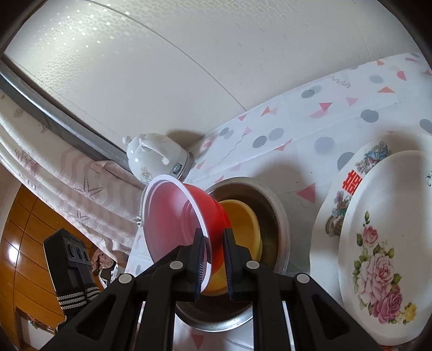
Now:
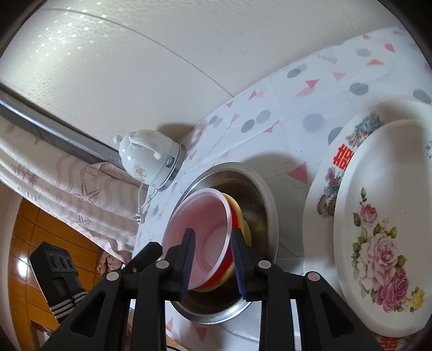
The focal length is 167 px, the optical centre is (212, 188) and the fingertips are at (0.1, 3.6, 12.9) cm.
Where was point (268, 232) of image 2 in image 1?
[279, 246]
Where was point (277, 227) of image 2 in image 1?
[289, 242]
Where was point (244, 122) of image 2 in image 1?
[256, 137]
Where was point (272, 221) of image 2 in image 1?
[284, 237]
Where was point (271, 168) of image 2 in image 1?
[281, 185]
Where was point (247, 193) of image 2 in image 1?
[259, 208]
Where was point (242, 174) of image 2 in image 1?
[256, 190]
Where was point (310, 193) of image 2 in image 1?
[320, 214]
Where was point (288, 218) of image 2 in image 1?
[295, 234]
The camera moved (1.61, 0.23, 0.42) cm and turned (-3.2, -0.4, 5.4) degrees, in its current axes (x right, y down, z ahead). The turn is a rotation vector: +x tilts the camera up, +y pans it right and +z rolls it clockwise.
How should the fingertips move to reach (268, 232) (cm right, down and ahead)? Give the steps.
Same point in image 1: (279, 246)
Lens distortion: too large to triangulate
Depth by eye: about 11.3 cm
Right of the camera: about 4.1 cm
Down from the camera: about 3.2 cm
Offset = (right, down, depth) - fingertips = (4.1, 3.2, 11.3) - (0.1, 3.6, 12.9) = (4.0, -0.4, -1.6) cm
Between the fingers? maybe
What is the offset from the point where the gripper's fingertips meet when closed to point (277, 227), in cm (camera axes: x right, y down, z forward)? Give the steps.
Same point in image 1: (289, 242)
Lens distortion: too large to triangulate
Depth by eye: about 11.2 cm
Right of the camera: about 4.8 cm
Down from the camera: about 2.8 cm
Offset = (right, down, depth) - fingertips = (4.8, 2.8, 11.2) - (0.1, 3.6, 12.9) = (4.7, -0.8, -1.7) cm
Between the fingers? maybe
